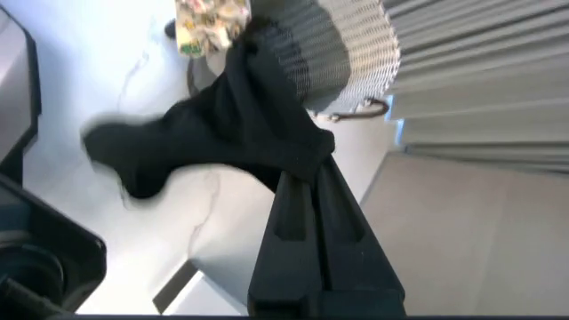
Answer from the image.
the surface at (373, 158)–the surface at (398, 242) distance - 45.0 cm
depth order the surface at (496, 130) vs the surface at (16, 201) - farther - The surface at (496, 130)
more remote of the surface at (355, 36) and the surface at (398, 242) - The surface at (398, 242)
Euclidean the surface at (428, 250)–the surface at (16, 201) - 124.3 cm
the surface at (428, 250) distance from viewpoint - 113.4 cm
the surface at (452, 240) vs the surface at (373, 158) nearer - The surface at (452, 240)
